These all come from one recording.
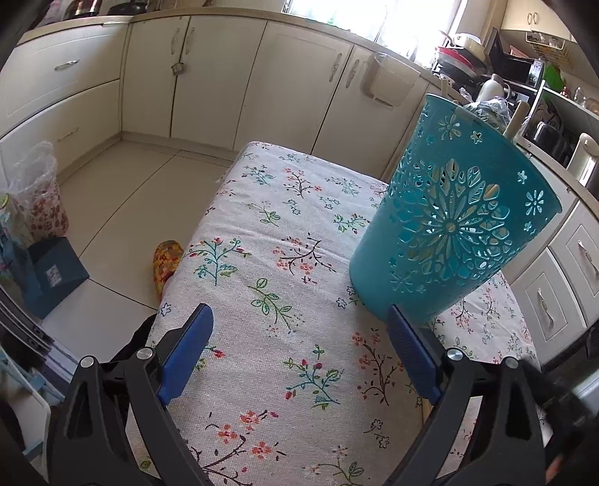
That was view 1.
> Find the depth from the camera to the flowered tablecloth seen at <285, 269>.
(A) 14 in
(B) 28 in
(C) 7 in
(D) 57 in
C
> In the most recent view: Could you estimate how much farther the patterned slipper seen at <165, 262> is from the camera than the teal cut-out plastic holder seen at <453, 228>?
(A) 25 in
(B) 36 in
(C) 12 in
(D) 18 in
D
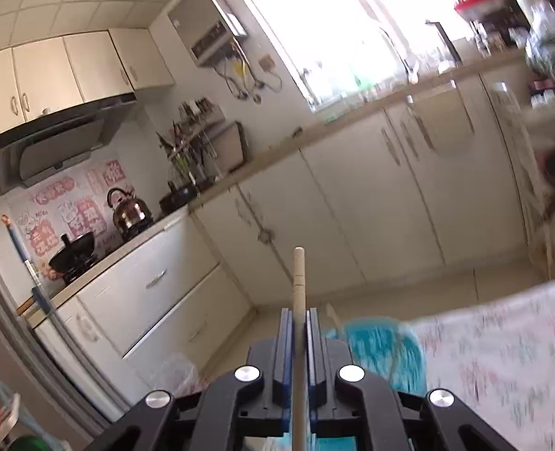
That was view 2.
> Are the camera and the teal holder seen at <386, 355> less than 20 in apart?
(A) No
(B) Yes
B
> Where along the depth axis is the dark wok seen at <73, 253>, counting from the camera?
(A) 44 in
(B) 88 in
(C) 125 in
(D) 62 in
A
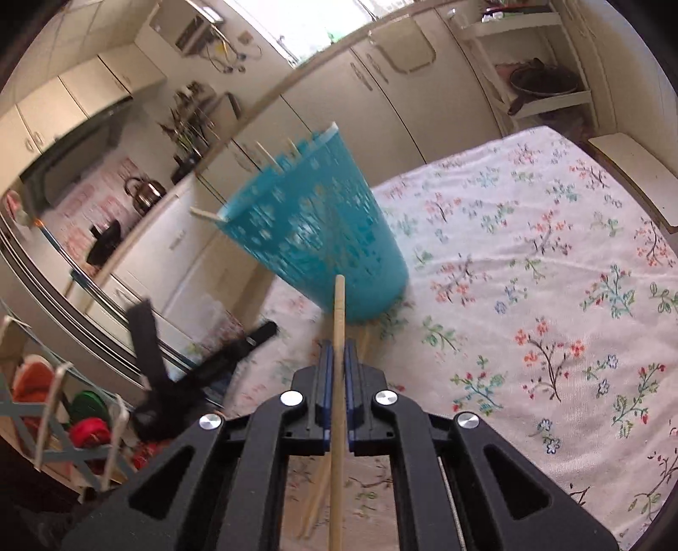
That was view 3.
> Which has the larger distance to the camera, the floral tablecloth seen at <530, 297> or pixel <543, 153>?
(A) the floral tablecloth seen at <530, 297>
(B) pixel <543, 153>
B
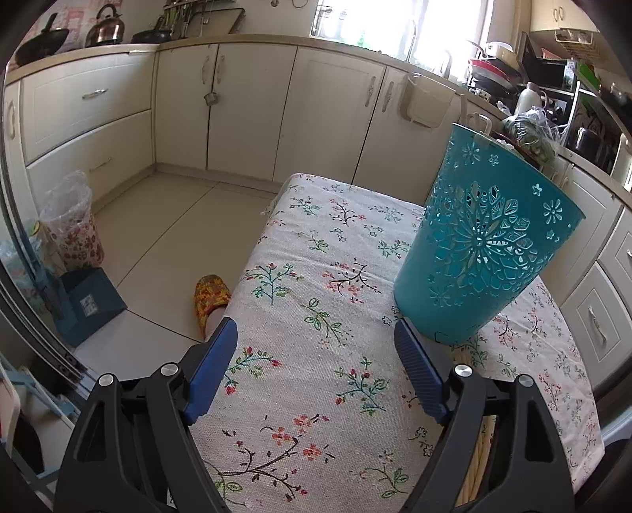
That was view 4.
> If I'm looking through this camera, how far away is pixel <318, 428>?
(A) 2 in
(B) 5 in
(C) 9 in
B
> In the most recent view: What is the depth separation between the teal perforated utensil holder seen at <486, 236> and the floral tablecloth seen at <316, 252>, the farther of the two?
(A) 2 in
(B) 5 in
B
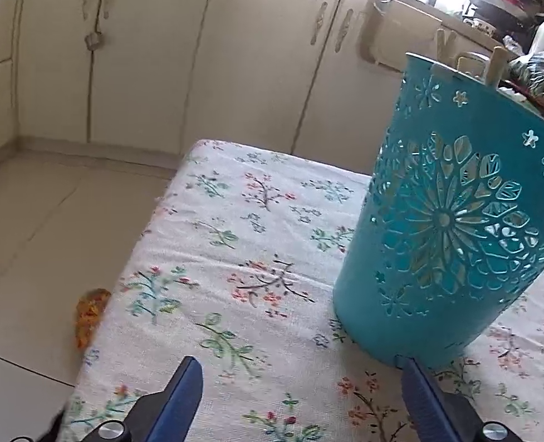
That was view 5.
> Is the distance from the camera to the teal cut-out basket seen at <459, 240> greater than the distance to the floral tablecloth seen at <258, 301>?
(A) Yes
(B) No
B
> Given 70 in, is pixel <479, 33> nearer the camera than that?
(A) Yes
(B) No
A
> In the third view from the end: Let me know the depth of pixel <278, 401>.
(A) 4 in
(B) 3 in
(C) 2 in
B
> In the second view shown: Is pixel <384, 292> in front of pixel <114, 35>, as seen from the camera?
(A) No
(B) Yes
B
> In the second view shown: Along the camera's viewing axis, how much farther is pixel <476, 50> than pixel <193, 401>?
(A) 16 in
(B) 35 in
B
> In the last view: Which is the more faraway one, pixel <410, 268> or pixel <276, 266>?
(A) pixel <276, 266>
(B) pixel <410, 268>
A
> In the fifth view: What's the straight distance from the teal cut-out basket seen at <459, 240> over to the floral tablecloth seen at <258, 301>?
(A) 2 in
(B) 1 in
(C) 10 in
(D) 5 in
D
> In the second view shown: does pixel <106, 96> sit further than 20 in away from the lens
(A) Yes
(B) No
A
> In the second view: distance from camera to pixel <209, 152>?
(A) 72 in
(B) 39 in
A
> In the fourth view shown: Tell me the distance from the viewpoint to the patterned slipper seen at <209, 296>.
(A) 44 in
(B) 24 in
B
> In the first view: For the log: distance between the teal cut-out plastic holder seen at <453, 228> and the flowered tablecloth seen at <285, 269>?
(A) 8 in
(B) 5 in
B
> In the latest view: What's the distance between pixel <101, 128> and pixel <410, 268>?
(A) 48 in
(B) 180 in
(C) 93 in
A
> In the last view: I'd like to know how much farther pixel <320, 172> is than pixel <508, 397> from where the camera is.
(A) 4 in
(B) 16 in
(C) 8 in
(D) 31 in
C
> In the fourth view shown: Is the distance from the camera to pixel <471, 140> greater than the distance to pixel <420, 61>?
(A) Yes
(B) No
B
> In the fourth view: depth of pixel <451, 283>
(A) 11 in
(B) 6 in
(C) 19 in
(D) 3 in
B
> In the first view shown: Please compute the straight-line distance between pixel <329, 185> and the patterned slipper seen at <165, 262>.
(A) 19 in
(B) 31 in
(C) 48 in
A
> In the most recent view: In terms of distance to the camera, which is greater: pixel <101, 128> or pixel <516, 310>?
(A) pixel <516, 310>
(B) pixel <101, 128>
B
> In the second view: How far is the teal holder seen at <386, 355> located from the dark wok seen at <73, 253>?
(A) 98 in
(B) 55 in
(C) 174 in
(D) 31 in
B
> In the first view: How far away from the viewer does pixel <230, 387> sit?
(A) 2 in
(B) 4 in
B
